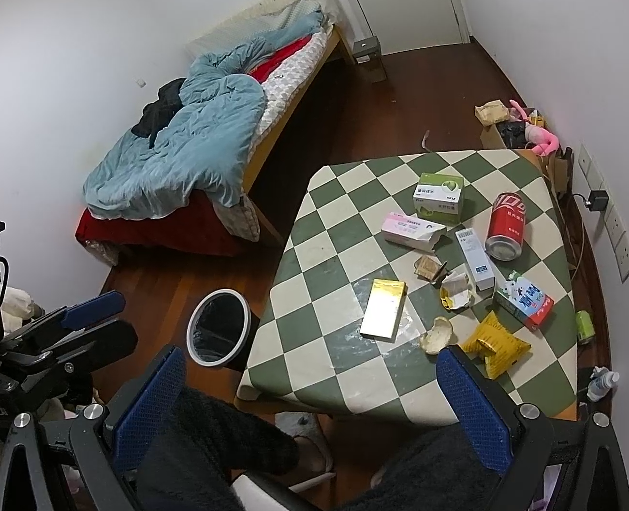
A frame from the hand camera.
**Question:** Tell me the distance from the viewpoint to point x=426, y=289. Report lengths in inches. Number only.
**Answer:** 18.1

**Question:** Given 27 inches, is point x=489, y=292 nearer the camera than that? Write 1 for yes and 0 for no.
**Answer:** 1

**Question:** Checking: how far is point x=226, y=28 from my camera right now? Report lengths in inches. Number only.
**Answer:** 82.0

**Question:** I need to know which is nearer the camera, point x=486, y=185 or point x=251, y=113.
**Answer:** point x=486, y=185

